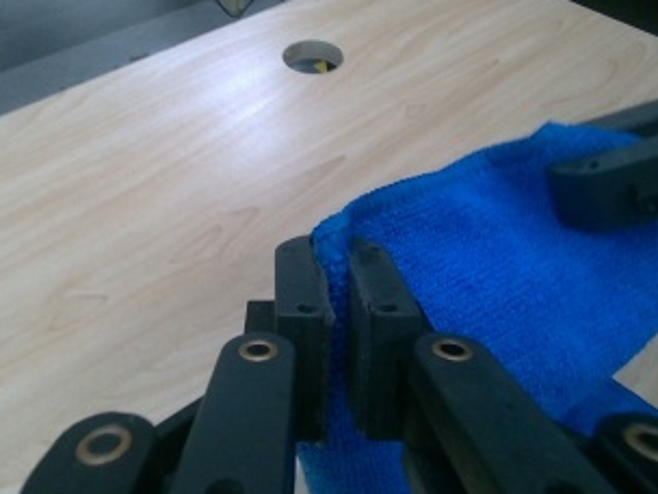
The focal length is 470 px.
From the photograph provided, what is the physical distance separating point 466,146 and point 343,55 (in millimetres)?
134

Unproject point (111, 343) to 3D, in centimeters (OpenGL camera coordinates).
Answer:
(-10.8, -4.8, -22.2)

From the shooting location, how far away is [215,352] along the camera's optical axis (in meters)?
0.225

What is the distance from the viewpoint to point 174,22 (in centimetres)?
148.1

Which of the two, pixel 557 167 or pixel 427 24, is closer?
pixel 557 167

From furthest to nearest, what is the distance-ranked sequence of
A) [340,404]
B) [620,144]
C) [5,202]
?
[5,202] > [620,144] > [340,404]

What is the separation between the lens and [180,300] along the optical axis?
0.241m

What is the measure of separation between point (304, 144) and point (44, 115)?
19.0cm

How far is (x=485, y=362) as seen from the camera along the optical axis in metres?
0.067

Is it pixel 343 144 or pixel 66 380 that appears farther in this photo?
pixel 343 144

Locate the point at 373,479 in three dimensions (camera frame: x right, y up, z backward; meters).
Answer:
(0.009, -0.049, -0.099)

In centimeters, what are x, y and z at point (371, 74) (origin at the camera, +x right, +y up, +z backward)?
(3.2, 13.5, -37.5)

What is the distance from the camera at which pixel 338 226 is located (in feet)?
0.343

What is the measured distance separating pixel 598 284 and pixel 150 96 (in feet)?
1.033

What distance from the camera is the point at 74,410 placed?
201 millimetres

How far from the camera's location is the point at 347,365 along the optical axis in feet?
0.297

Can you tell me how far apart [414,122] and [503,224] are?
230 millimetres

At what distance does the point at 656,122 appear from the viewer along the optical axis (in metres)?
0.140

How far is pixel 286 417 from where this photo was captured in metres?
0.057

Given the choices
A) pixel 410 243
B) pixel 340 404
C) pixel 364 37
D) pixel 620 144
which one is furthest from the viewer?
pixel 364 37

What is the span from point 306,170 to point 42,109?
7.96 inches

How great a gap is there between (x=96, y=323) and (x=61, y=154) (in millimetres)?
137

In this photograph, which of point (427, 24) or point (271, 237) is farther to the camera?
point (427, 24)
